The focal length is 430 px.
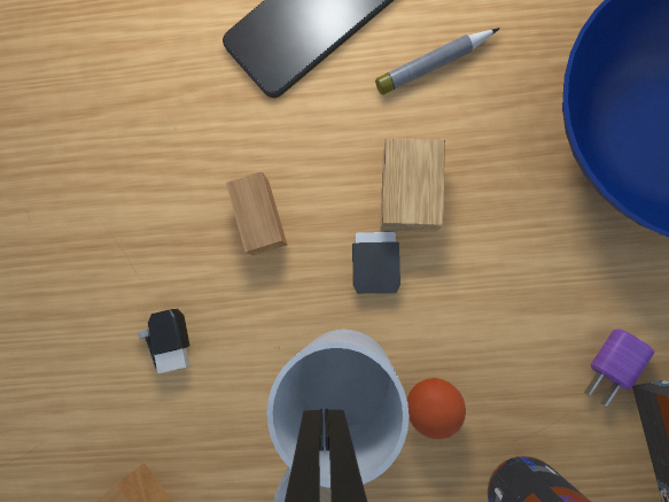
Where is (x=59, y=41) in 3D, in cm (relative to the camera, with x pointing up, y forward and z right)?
(17.9, 36.9, -23.6)

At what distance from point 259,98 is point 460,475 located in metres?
0.325

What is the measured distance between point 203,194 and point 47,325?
16.3 centimetres

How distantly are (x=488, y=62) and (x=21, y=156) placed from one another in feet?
1.277

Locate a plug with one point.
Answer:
(375, 263)

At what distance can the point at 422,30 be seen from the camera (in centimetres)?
35.1

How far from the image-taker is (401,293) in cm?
32.8

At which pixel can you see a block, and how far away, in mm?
(256,214), 316 mm

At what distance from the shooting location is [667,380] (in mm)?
307

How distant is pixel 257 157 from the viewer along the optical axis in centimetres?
34.7

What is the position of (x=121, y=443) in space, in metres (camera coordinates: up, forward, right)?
(-0.148, 0.327, -0.164)

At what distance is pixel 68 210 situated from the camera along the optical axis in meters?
0.351

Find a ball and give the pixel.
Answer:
(436, 408)

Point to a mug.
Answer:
[343,391]

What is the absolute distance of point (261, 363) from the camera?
12.91 inches

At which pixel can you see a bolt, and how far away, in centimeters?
[148,342], 32.7 centimeters

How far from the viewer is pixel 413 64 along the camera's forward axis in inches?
13.15

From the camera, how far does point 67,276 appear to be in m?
0.345

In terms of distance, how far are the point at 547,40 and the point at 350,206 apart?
0.201 m
